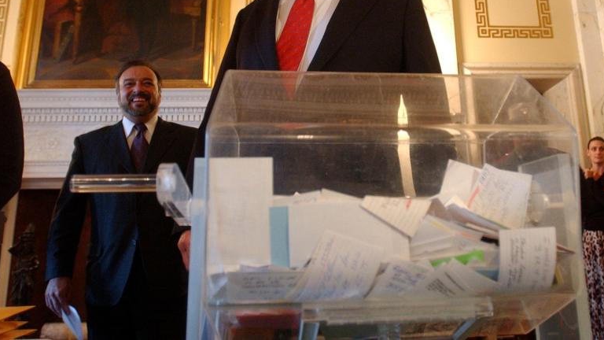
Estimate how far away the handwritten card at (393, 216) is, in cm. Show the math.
Edges: (361, 204), (430, 204)
Real size ≈ 8.4 cm
Size in pixels = 430 - 361 = 69 px
Focal length ≈ 600 px
Depth = focal length × real size / size in pixels = 600 × 8.4 / 69 = 73.0 cm
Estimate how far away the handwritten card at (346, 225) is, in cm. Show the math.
Edges: (289, 247), (408, 240)
Real size ≈ 14.1 cm
Size in pixels = √((408 - 289)² + (247 - 240)²) = 119 px
Depth = focal length × real size / size in pixels = 600 × 14.1 / 119 = 71.1 cm
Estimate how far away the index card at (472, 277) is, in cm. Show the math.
Edges: (443, 265), (492, 292)
Real size ≈ 6.7 cm
Size in pixels = √((492 - 443)² + (292 - 265)²) = 56 px
Depth = focal length × real size / size in pixels = 600 × 6.7 / 56 = 71.8 cm
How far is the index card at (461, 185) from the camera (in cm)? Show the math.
Edges: (459, 161), (445, 204)
Real size ≈ 6.1 cm
Size in pixels = √((459 - 445)² + (204 - 161)²) = 45 px
Depth = focal length × real size / size in pixels = 600 × 6.1 / 45 = 81.3 cm
